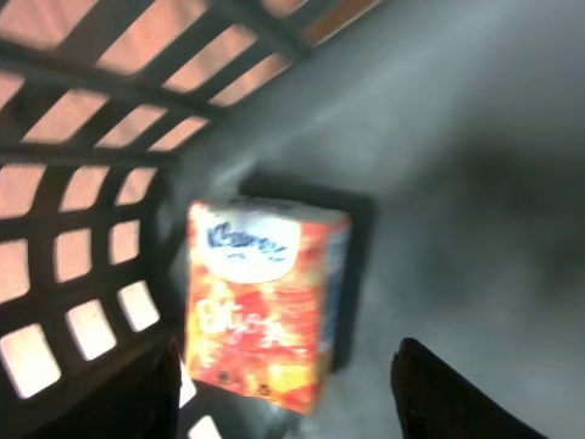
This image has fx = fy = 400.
How far from the camera would you say the orange-and-red tissue pack near (x=263, y=306) is? Round it.
13 centimetres

i need the depth for pixel (x=72, y=231)
Round it.
14 centimetres

Depth ordering question: pixel (x=523, y=188) in front of pixel (x=296, y=143) relative to the camera?
Yes

How far off is pixel (x=496, y=378) from whoever took this picture? Round it.
14 centimetres

depth of pixel (x=188, y=114)
Round it.
13 centimetres

Depth reading at pixel (x=285, y=343)? Round it.
13 centimetres

Estimate the real-world distance between pixel (x=188, y=114) and the orange-and-red tissue pack near (x=263, y=306). Round it.
7 centimetres

